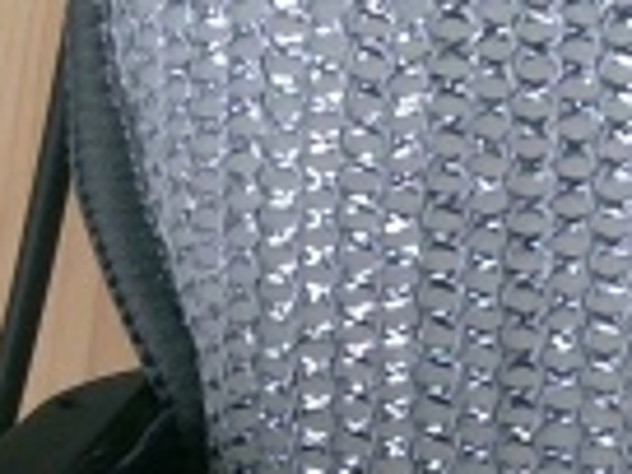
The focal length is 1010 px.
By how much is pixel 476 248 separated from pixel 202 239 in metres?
0.02

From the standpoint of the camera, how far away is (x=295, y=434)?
8.1 centimetres

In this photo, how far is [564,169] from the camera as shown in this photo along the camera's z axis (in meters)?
0.08

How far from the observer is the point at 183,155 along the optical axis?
0.08m

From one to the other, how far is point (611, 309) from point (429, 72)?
0.02m

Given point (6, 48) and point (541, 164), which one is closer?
point (541, 164)

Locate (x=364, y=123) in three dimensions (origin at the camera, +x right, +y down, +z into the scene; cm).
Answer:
(0.4, -0.9, 7.9)

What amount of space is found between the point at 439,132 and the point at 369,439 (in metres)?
0.03

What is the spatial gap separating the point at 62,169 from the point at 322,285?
0.686 feet

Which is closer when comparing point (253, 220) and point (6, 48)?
point (253, 220)

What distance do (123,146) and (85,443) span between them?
0.02 metres

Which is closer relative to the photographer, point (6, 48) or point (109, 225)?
point (109, 225)

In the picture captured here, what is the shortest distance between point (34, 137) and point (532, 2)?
22.3 centimetres

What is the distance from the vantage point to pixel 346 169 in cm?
8.0

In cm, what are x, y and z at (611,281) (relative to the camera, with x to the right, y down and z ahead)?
(2.3, 0.3, 7.5)

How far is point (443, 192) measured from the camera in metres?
0.08

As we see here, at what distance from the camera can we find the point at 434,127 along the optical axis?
0.08m

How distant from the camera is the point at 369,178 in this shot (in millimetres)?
79

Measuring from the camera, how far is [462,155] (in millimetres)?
77

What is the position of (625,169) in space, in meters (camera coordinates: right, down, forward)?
(0.024, -0.005, 0.076)

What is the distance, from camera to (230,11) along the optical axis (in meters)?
0.08
